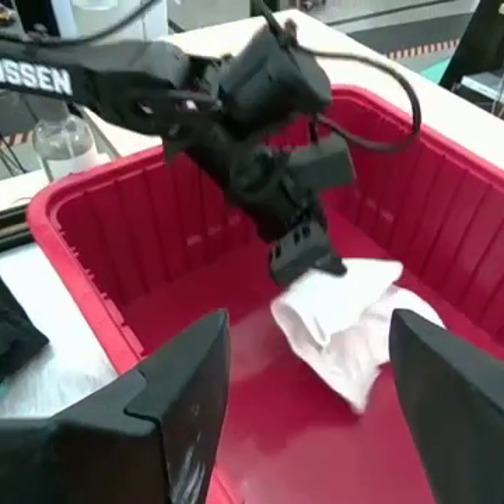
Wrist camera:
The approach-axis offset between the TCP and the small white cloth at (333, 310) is 31.9 centimetres.
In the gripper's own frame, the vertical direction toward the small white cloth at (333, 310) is down.
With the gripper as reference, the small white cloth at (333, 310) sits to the right.
